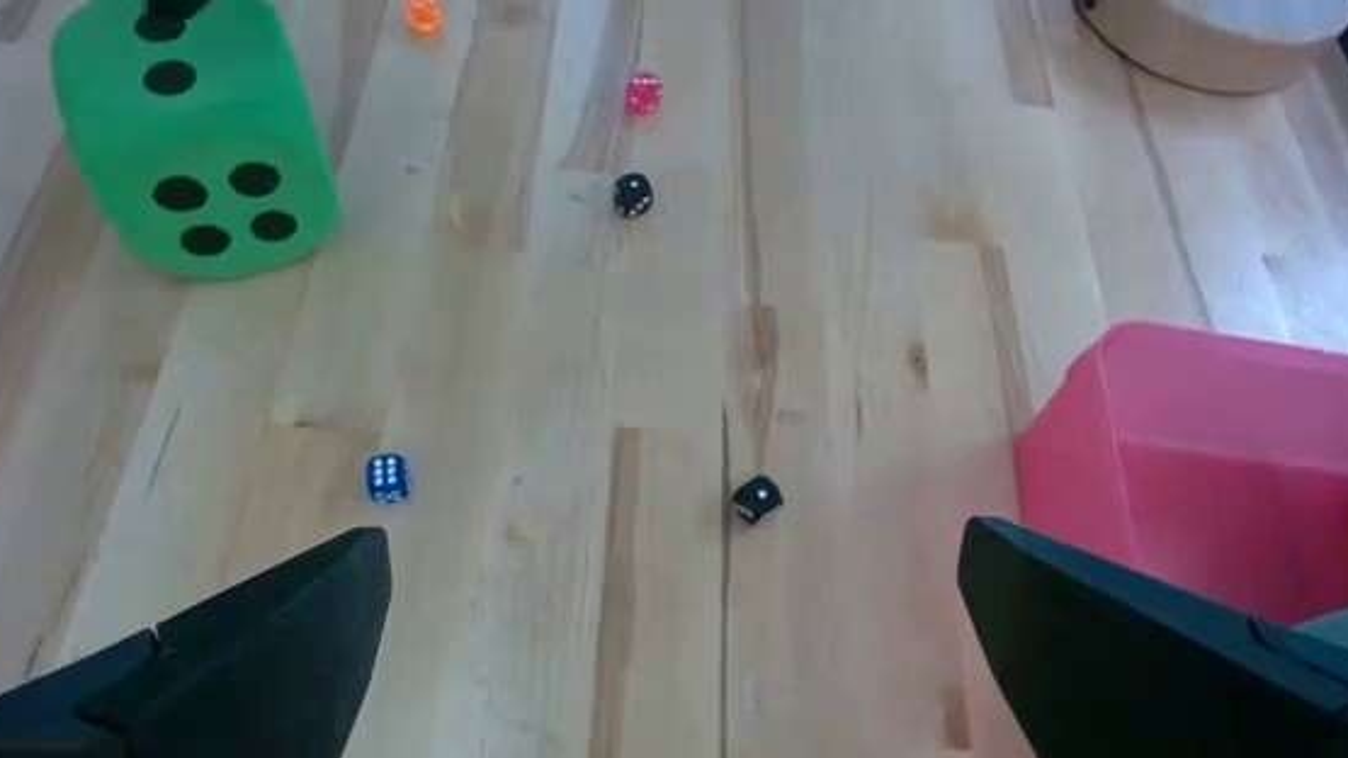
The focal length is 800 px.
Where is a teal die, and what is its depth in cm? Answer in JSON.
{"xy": [190, 125], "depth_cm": 25.9}
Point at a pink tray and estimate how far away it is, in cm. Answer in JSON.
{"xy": [1210, 445], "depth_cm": 32.3}
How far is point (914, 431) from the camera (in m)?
0.32
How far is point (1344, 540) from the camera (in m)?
0.31
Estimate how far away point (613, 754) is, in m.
0.26
